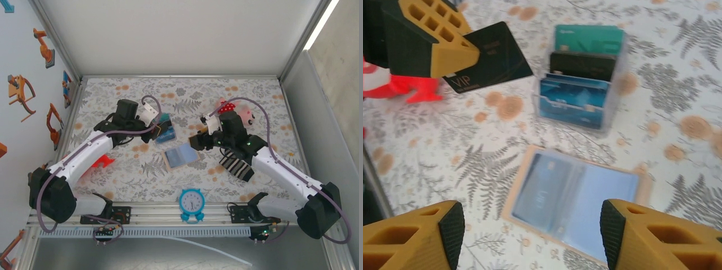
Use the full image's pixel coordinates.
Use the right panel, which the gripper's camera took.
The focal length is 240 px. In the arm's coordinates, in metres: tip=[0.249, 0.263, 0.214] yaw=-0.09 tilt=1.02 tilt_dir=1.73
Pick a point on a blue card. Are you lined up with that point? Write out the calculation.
Blue card: at (572, 99)
Spot straight below the gripper: (599, 241)
Gap right in the image ≈ -0.007 m
Gap up in the image ≈ 0.164 m
Image right, in the arm's axes = (cos(yaw), sin(yaw)) = (cos(-0.09), sin(-0.09)) = (0.996, -0.090)
Image up, in the arm's axes = (-sin(yaw), cos(yaw)) = (0.090, 0.996)
Move = gap right × image right + gap up × image up = -0.007 × (0.996, -0.090) + 0.164 × (0.090, 0.996) = (0.008, 0.164) m
Target = tip + move = (0.249, 0.263) + (0.008, 0.164) = (0.257, 0.427) m
Length of the move = √(0.008² + 0.164²) = 0.164 m
Lined up (within 0.02 m)? 0.164 ≥ 0.02, so no
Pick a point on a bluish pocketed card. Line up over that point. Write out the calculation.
Bluish pocketed card: at (545, 189)
Spot straight below the gripper: (599, 241)
Gap right in the image ≈ -0.058 m
Gap up in the image ≈ 0.060 m
Image right, in the arm's axes = (cos(yaw), sin(yaw)) = (cos(-0.09), sin(-0.09)) = (0.996, -0.090)
Image up, in the arm's axes = (-sin(yaw), cos(yaw)) = (0.090, 0.996)
Move = gap right × image right + gap up × image up = -0.058 × (0.996, -0.090) + 0.060 × (0.090, 0.996) = (-0.052, 0.065) m
Target = tip + move = (0.249, 0.263) + (-0.052, 0.065) = (0.197, 0.328) m
Length of the move = √((-0.052)² + 0.065²) = 0.083 m
Lined up before the move (within 0.02 m)? 0.083 ≥ 0.02, so no
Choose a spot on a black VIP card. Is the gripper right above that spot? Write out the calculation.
Black VIP card: at (492, 56)
Spot straight below the gripper: (599, 241)
Gap right in the image ≈ -0.046 m
Gap up in the image ≈ 0.128 m
Image right, in the arm's axes = (cos(yaw), sin(yaw)) = (cos(-0.09), sin(-0.09)) = (0.996, -0.090)
Image up, in the arm's axes = (-sin(yaw), cos(yaw)) = (0.090, 0.996)
Move = gap right × image right + gap up × image up = -0.046 × (0.996, -0.090) + 0.128 × (0.090, 0.996) = (-0.034, 0.132) m
Target = tip + move = (0.249, 0.263) + (-0.034, 0.132) = (0.215, 0.395) m
Length of the move = √((-0.034)² + 0.132²) = 0.136 m
Lined up (within 0.02 m)? 0.136 ≥ 0.02, so no
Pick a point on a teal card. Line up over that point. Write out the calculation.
Teal card: at (590, 39)
Spot straight below the gripper: (599, 241)
Gap right in the image ≈ 0.029 m, ignoring height (the point only appears left of the landing spot because of the viewpoint)
Gap up in the image ≈ 0.233 m
Image right, in the arm's axes = (cos(yaw), sin(yaw)) = (cos(-0.09), sin(-0.09)) = (0.996, -0.090)
Image up, in the arm's axes = (-sin(yaw), cos(yaw)) = (0.090, 0.996)
Move = gap right × image right + gap up × image up = 0.029 × (0.996, -0.090) + 0.233 × (0.090, 0.996) = (0.050, 0.229) m
Target = tip + move = (0.249, 0.263) + (0.050, 0.229) = (0.299, 0.492) m
Length of the move = √(0.050² + 0.229²) = 0.234 m
Lined up before the move (within 0.02 m)? 0.234 ≥ 0.02, so no
